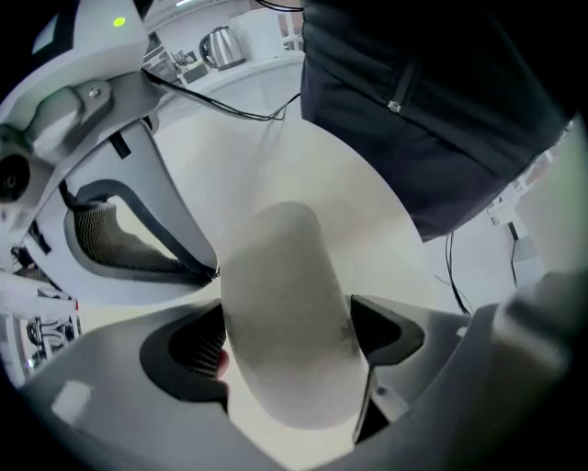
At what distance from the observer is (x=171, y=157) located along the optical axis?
19.4cm

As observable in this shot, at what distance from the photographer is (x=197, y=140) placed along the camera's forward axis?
189 mm

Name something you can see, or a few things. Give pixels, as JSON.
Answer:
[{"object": "glasses case", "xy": [285, 322]}]

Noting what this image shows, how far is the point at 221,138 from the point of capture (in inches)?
6.96

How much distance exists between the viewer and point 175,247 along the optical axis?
80 mm

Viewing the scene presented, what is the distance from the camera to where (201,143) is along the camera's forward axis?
18.4 cm

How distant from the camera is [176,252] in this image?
81 millimetres

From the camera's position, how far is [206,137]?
18.6 cm

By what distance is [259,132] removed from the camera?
0.17 m
